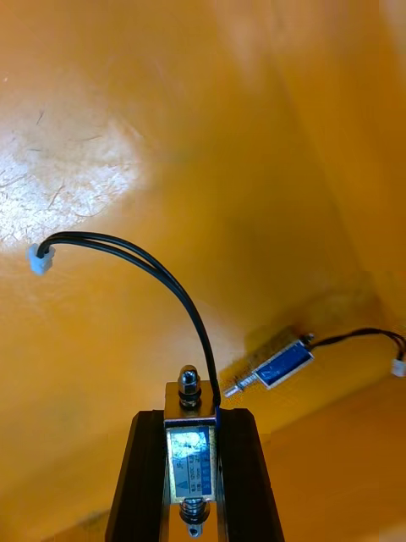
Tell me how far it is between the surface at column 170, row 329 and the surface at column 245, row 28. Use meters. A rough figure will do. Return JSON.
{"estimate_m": 0.14}
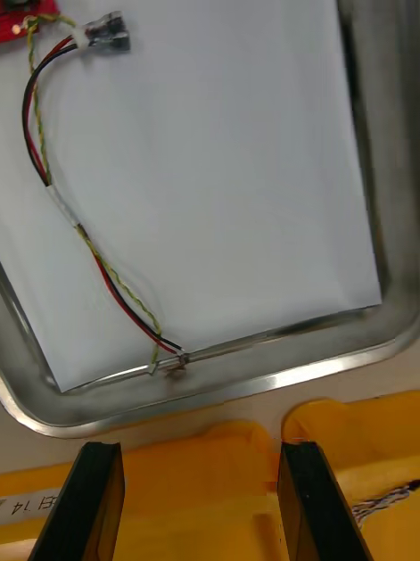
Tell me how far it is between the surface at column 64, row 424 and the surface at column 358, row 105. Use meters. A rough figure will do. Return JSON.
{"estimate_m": 0.25}
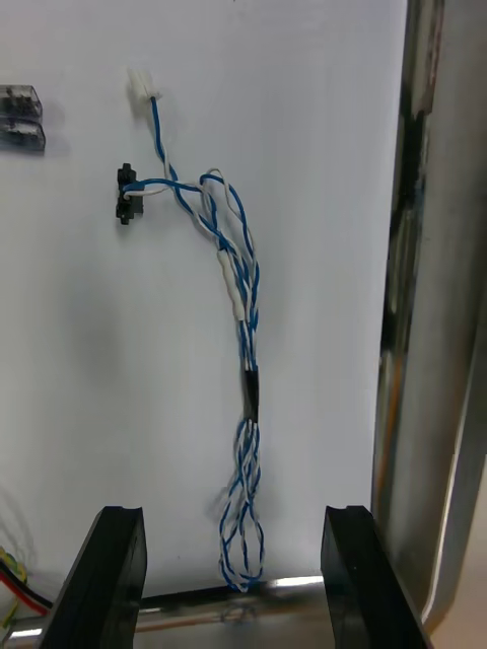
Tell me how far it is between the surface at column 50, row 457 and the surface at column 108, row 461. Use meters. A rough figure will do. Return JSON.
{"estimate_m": 0.02}
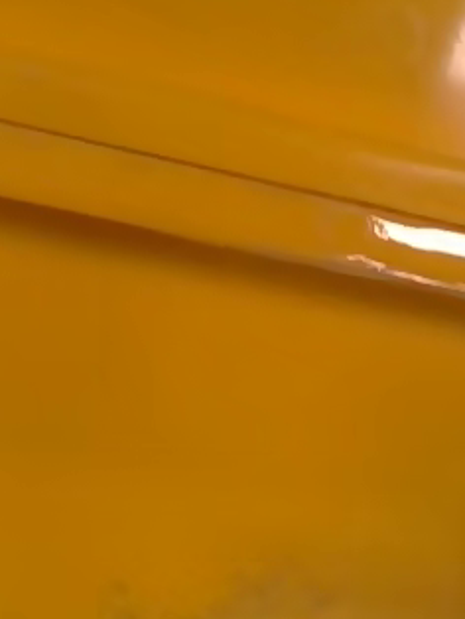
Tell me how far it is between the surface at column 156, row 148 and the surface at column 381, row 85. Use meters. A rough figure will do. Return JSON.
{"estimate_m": 0.10}
